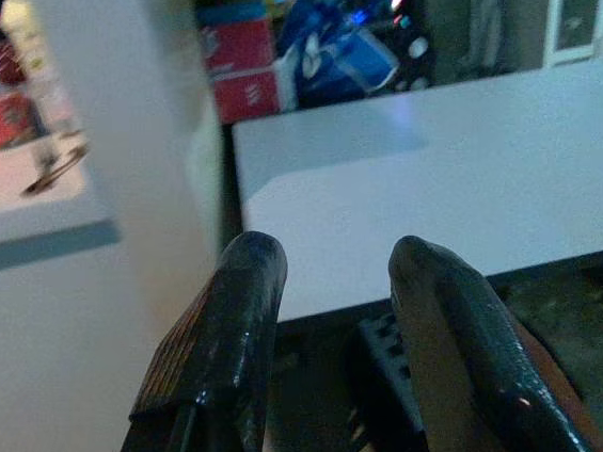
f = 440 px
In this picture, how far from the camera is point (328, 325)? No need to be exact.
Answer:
Somewhere near 33 cm.
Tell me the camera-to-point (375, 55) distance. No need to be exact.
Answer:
It's about 104 cm away.
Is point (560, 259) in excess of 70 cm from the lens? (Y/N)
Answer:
N
